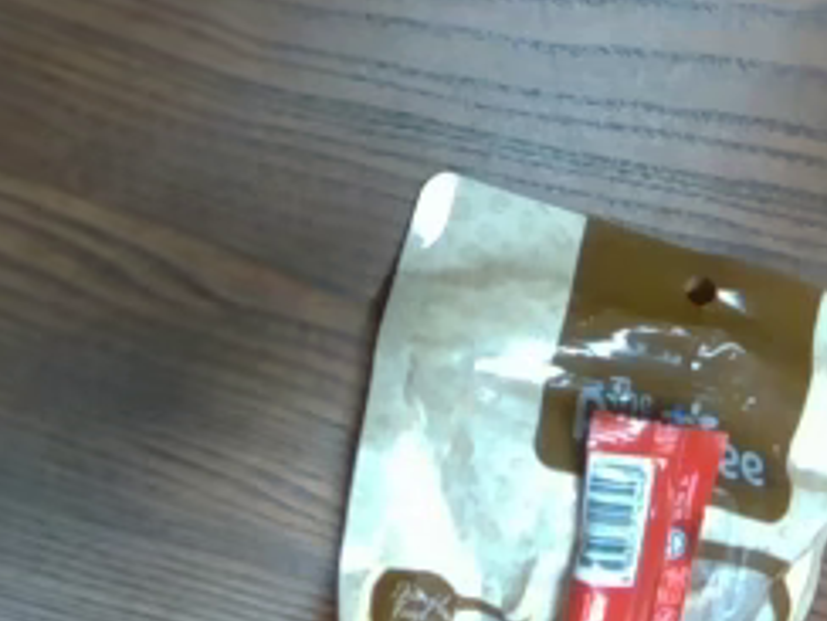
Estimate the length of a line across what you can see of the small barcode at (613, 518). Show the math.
Actual size: about 3.3 cm
Edges: (605, 586), (621, 455)
Apparent size = sqrt((621 - 605)^2 + (586 - 455)^2) = 132 px
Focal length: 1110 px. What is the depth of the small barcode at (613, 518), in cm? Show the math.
Distance from the camera = focal length * actual size / apparent size = 1110 * 3.3 / 132 = 27.8 cm
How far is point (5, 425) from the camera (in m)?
0.274
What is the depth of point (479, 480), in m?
0.275
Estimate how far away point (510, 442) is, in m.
0.272
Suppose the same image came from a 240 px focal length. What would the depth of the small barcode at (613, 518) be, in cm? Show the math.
Distance from the camera = focal length * actual size / apparent size = 240 * 3.3 / 132 = 6.0 cm
